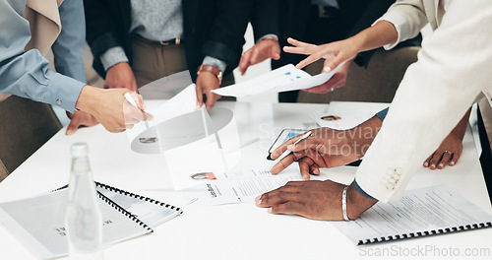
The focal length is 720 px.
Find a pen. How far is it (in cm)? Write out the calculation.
Pixel: (135, 104)
Edges: (125, 93), (148, 128)
Apparent size = sqrt((148 - 125)^2 + (128 - 93)^2) = 42 px
Physical size ≈ 8.2 cm
Distance from the camera = focal length * physical size / apparent size = 720 * 8.2 / 42 = 140.6 cm
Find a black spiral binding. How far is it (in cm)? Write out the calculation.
Pixel: (138, 197)
Edges: (95, 183), (182, 211)
Apparent size = sqrt((182 - 95)^2 + (211 - 183)^2) = 91 px
Physical size ≈ 16.4 cm
Distance from the camera = focal length * physical size / apparent size = 720 * 16.4 / 91 = 129.8 cm
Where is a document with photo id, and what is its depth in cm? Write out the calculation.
Pixel: (240, 186)
Edges: (188, 198), (300, 173)
Apparent size = sqrt((300 - 188)^2 + (198 - 173)^2) = 115 px
Physical size ≈ 20.8 cm
Distance from the camera = focal length * physical size / apparent size = 720 * 20.8 / 115 = 130.2 cm
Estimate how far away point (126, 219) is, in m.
1.203
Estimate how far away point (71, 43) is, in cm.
166.8
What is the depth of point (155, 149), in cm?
150.0
